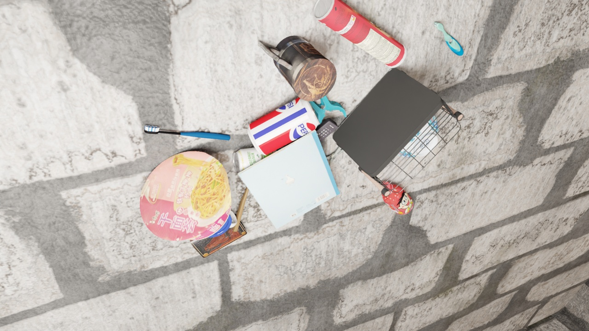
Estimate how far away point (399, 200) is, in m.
1.134
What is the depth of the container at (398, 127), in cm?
91.8
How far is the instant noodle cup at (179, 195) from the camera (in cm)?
81.7
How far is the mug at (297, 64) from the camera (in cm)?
74.6
